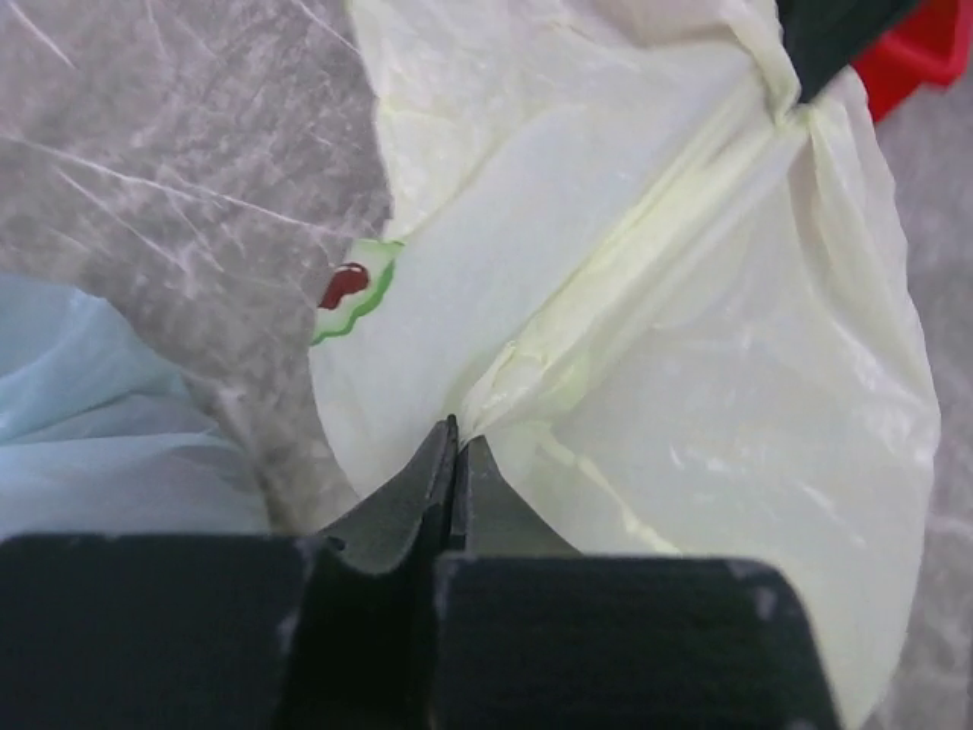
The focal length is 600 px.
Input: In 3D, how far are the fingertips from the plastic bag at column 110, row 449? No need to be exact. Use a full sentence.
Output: Measured at the fingertips, my distance to the plastic bag at column 110, row 449 is 5 in.
